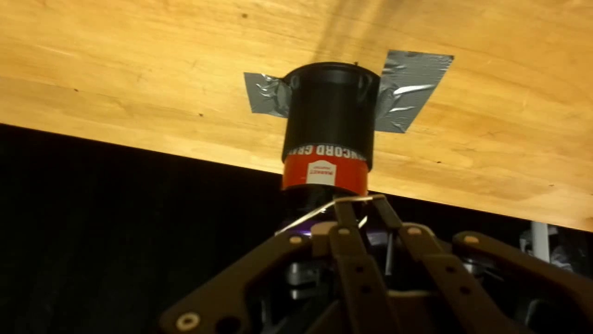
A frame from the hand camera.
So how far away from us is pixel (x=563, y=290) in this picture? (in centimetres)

9.5 centimetres

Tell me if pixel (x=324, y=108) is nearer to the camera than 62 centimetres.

yes

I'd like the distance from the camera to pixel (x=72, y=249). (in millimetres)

660 millimetres

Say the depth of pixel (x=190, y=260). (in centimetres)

68.3 centimetres

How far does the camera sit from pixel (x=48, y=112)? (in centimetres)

42.7 centimetres

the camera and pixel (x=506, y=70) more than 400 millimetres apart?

no

